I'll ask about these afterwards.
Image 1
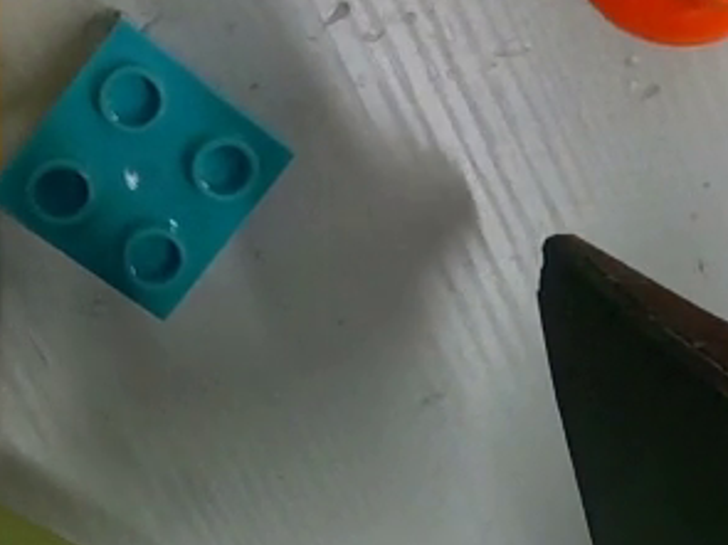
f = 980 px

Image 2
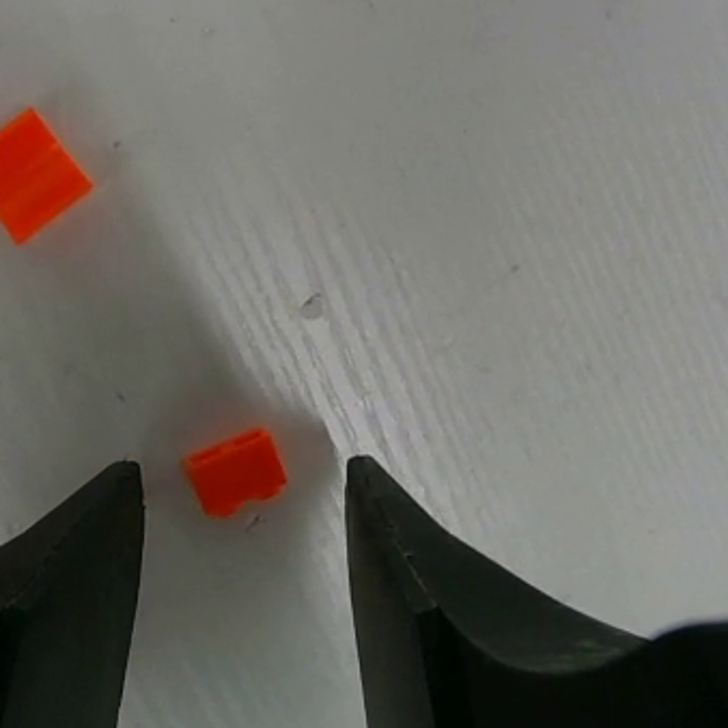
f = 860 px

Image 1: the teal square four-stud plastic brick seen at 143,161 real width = 1.2 inches
